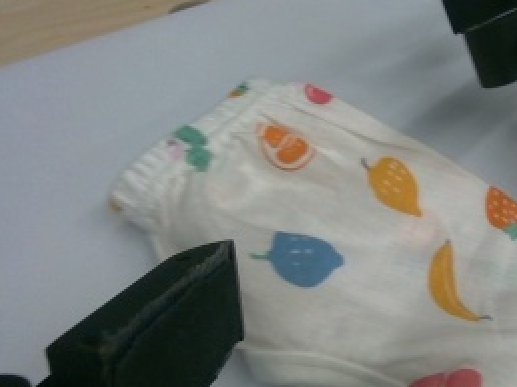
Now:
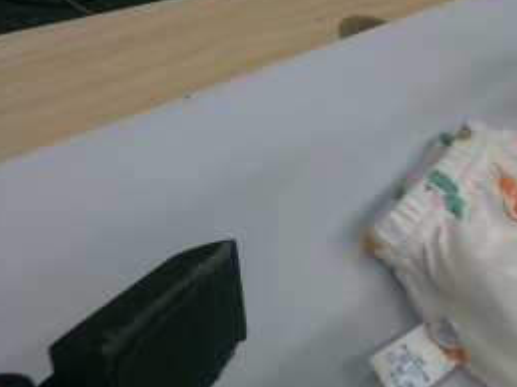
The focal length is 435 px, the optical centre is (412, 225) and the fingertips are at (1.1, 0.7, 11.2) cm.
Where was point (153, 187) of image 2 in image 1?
out of view
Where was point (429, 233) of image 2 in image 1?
[165, 187]
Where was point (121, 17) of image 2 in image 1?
out of view
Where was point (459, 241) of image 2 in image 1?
[194, 192]
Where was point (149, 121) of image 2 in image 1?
out of view
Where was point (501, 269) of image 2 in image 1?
[247, 218]
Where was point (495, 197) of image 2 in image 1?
[254, 147]
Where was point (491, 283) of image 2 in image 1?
[216, 229]
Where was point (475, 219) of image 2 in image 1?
[226, 170]
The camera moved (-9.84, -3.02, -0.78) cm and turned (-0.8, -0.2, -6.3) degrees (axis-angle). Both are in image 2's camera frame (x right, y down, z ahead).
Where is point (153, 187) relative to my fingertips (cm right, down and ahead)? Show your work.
Same point in image 1: out of view, so can't triangulate
Depth by eye ≈ 17.8 cm
Right of the camera = (x - centre x) × depth / focal length = (153 - 412) × 17.8 / 435 = -10.6 cm
Down from the camera = (y - centre y) × depth / focal length = (187 - 225) × 17.8 / 435 = -1.6 cm
Offset = (right, down, depth) - fingertips = (-10.6, -1.6, 17.8) - (1.1, 0.7, 11.2) = (-11.7, -2.3, 6.6) cm
Is that point where the fingertips would close? no
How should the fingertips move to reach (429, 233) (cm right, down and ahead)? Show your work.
Same point in image 1: (165, 187)
Lens distortion: small
With the camera's turn undone = (165, 187) rotated by (0.8, 0.2, 6.3) degrees = (173, 154)
Shift in x = 173 - 429 = -256 px
Pixels from centre = 173 - 412 = -239 px
Depth = (focal length × move right - pixels from centre × move ahead) / shift = (435 × (-9.84) - (-239) × (-0.78)) / (-256) = (-4280.4 - 186.42) / (-256) = -4466.82 / (-256) = 17.4 cm
Right of the camera = (x - centre x) × depth / focal length = (429 - 412) × 17.4 / 435 = 0.7 cm
Down from the camera = (y - centre y) × depth / focal length = (233 - 225) × 17.4 / 435 = 0.3 cm
Offset = (right, down, depth) - fingertips = (0.7, 0.3, 17.4) - (1.1, 0.7, 11.2) = (-0.4, -0.4, 6.2) cm
Is that point where the fingertips would close? no
